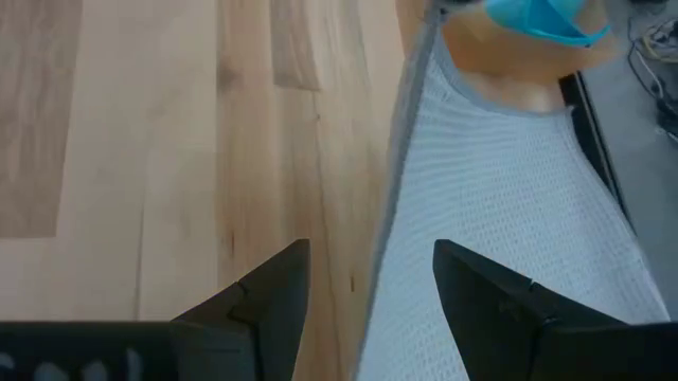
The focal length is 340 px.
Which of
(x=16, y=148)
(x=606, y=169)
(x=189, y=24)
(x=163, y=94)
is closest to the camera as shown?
(x=16, y=148)

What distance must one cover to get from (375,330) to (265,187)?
0.131m

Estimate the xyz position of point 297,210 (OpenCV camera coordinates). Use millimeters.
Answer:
(-32, 13, 254)

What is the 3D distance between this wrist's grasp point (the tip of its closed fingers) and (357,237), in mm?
157

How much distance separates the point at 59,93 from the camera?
0.216m

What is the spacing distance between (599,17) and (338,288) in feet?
1.357

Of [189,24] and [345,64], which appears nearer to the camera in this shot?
[189,24]

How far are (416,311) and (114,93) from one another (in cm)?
26.6

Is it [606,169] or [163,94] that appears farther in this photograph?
[606,169]

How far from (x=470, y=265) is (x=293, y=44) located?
265 millimetres

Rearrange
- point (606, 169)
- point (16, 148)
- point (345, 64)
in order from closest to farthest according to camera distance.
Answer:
point (16, 148)
point (345, 64)
point (606, 169)

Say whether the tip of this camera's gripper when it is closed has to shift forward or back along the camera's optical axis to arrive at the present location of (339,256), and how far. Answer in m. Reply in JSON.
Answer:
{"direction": "forward", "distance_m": 0.146}

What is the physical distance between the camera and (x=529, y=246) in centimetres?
33.1

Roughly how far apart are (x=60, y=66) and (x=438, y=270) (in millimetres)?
263

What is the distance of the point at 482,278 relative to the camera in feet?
0.250

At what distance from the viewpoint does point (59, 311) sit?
0.186 meters

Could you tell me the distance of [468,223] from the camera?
31.0 centimetres

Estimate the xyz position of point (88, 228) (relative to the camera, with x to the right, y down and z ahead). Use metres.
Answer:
(-0.149, 0.021, 0.202)

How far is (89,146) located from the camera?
214mm

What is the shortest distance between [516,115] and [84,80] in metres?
0.395

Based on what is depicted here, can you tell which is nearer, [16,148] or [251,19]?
[16,148]

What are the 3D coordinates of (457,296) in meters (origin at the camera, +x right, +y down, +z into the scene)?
(0.030, 0.027, 0.089)

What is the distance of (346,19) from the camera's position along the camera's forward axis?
0.325m

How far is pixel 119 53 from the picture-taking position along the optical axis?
23.7 cm

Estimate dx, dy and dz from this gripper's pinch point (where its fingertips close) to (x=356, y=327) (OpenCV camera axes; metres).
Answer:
(0.001, 0.078, 0.136)

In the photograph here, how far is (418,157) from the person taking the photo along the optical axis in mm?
310

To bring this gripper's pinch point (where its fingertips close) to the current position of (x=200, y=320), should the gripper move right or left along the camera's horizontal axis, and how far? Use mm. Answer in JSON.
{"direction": "left", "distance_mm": 34}
